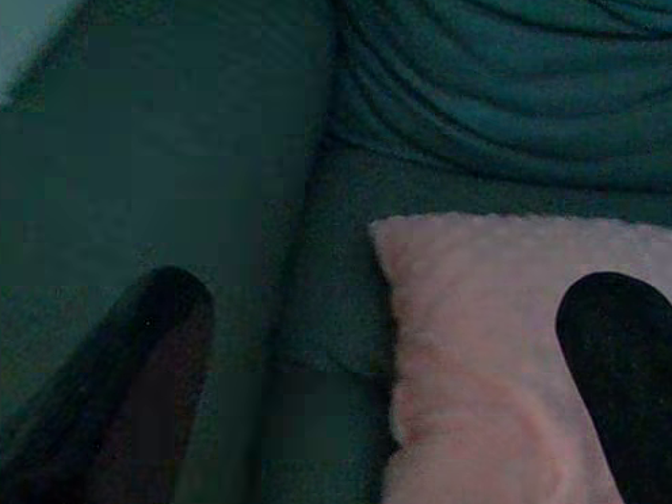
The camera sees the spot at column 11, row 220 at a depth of 0.250 meters.
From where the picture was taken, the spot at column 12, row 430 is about 0.063 meters away.
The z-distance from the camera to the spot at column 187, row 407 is 0.092 meters.
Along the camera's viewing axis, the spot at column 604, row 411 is 0.086 meters out.
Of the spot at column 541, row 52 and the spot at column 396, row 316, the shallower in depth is the spot at column 396, row 316.
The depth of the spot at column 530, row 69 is 0.470 meters.
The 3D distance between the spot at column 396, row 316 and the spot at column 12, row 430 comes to 0.302 meters.
